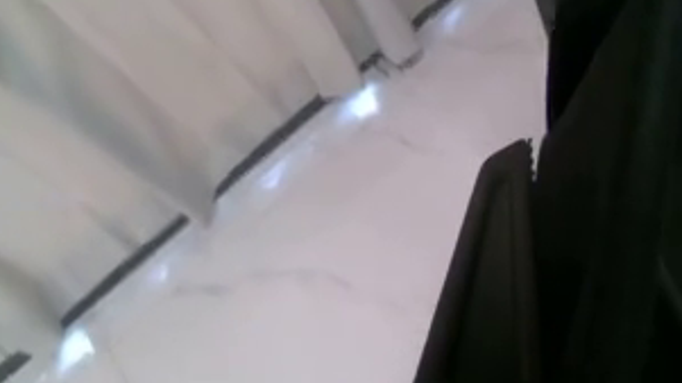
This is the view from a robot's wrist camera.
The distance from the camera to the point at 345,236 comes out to 1.4 m.
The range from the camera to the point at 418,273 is 1.3 m.
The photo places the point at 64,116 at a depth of 1.4 m.
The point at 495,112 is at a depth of 1.4 m.
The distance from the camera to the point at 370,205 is 1.5 m.
